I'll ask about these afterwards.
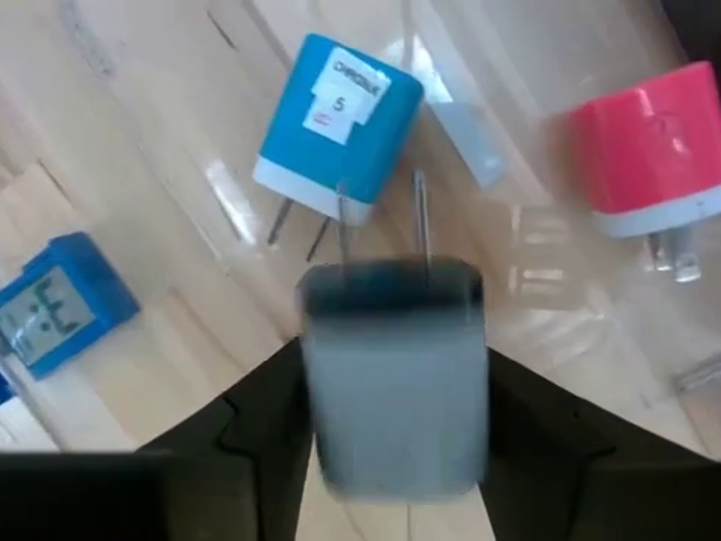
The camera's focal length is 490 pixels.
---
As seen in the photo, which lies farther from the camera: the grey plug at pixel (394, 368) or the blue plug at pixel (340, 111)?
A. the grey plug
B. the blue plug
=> B
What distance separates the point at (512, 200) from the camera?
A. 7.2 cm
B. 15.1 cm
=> B
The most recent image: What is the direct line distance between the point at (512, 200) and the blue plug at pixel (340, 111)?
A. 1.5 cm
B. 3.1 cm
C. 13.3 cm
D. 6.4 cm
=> D
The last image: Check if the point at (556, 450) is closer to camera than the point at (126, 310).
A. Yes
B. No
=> A
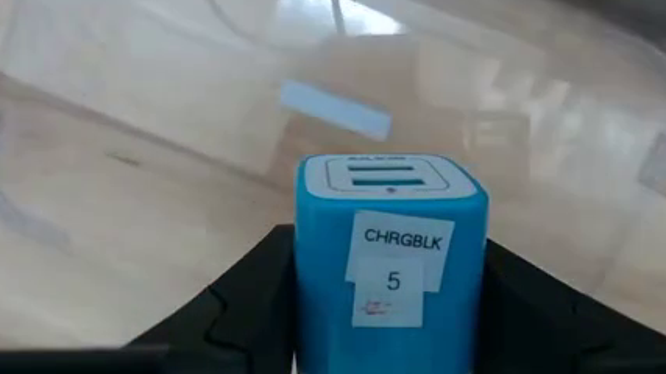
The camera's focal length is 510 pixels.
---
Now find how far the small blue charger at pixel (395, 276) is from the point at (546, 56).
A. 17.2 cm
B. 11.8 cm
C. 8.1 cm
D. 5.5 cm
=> B
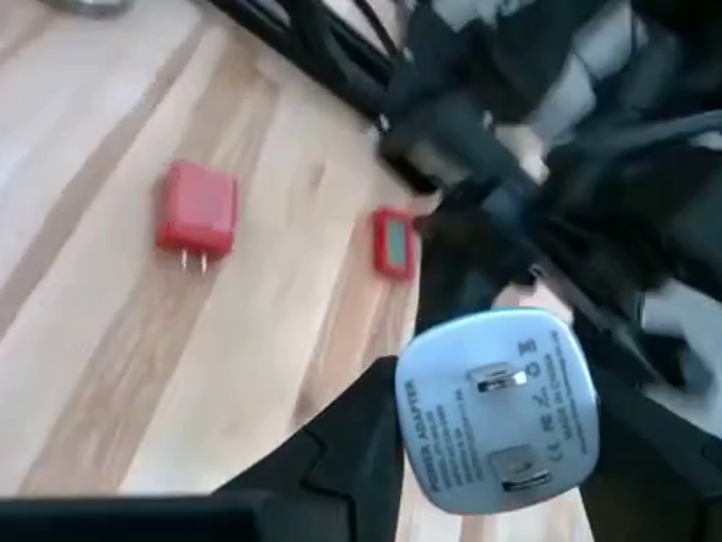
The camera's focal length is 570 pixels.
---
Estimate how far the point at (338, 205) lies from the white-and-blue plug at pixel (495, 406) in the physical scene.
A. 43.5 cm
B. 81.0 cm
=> A
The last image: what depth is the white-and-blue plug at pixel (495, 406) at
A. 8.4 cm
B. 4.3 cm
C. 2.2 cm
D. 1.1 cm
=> A
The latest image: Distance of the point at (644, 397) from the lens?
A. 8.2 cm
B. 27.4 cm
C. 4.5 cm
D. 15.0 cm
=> A
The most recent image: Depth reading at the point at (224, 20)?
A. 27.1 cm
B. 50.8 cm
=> B
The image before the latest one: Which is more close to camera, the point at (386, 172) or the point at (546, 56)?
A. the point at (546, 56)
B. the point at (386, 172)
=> B
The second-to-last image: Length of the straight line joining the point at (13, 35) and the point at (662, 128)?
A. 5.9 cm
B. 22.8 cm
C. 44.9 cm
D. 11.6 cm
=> B
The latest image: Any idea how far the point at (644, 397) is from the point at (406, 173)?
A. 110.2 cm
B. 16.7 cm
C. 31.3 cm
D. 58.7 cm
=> B
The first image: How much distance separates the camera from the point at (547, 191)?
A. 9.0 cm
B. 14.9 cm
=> B
